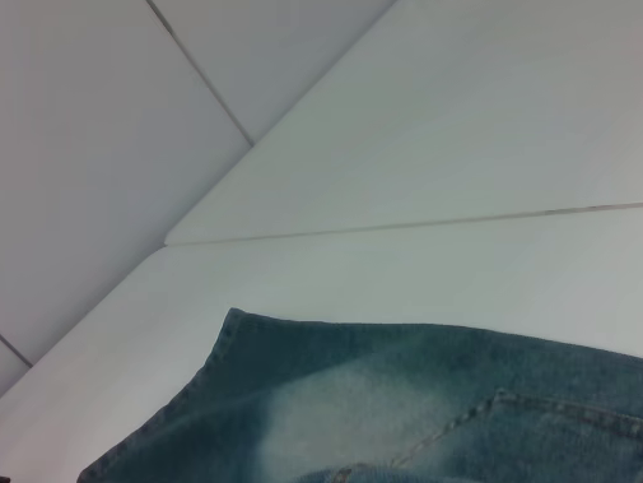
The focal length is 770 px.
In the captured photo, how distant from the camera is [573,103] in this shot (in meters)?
0.586

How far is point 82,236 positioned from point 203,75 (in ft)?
0.813

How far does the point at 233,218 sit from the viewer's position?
0.840 meters

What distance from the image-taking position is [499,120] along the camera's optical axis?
641 millimetres

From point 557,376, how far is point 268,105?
73.1 cm

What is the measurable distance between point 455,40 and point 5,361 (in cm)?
60.5

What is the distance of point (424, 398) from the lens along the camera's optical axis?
405mm

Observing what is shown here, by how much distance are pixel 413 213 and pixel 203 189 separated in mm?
434

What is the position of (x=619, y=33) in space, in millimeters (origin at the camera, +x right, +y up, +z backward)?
(245, 171, -637)

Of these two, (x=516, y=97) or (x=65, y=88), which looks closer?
(x=516, y=97)

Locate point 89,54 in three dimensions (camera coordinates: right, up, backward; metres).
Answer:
(-0.257, 0.208, -0.872)

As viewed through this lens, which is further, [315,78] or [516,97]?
[315,78]

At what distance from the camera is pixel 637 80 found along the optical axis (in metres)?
0.557

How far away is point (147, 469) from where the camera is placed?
522mm

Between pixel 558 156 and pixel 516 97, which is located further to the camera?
pixel 516 97

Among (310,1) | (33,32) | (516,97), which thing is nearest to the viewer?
(516,97)

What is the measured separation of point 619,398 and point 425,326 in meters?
0.141

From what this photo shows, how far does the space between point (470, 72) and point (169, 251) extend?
0.382m

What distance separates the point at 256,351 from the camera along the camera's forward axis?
55.5 cm

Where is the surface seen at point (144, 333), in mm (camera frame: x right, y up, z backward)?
(-165, -86, -725)

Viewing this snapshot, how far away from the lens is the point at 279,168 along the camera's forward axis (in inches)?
34.85

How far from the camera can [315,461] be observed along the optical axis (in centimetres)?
42.1

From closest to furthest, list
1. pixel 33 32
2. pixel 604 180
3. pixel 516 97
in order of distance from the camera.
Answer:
pixel 604 180 → pixel 516 97 → pixel 33 32
